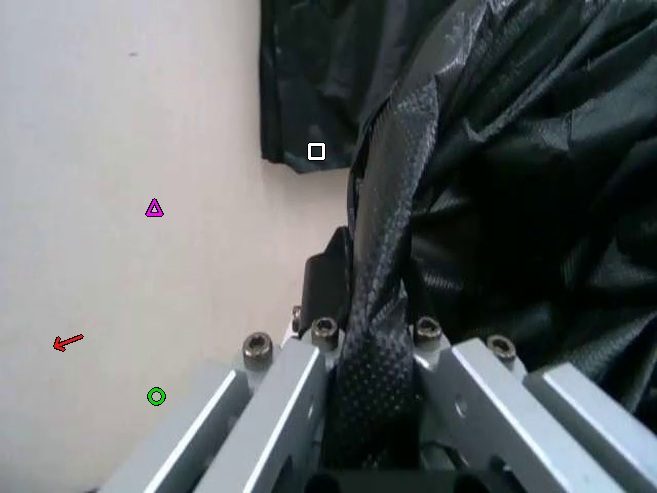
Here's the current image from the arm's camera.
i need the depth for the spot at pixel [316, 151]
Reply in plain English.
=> The image puts the spot at pixel [316, 151] at a depth of 0.420 m.
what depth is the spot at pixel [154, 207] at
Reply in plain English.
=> Seen from the camera, the spot at pixel [154, 207] lies at a depth of 0.414 m.
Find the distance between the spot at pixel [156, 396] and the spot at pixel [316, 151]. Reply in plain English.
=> The Euclidean distance from the spot at pixel [156, 396] to the spot at pixel [316, 151] measures 0.345 m.
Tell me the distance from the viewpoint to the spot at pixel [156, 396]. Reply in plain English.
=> The estimated depth of the spot at pixel [156, 396] from the camera is 0.478 m.
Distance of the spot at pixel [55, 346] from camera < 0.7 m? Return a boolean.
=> true
